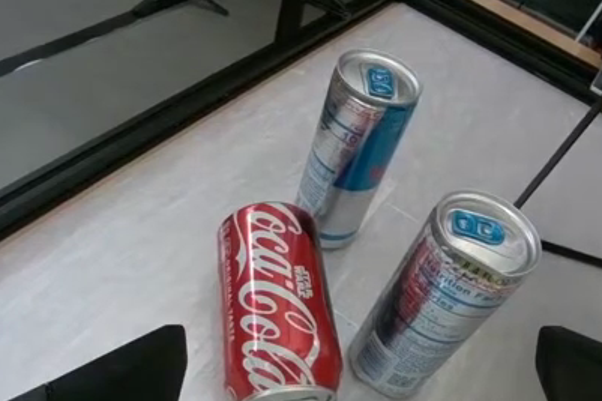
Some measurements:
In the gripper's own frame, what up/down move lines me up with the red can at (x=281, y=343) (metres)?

Move the gripper 0.065 metres down.

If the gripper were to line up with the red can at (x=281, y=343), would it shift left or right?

Left, I think.

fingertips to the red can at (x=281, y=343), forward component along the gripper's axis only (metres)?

Around 0.116 metres forward.

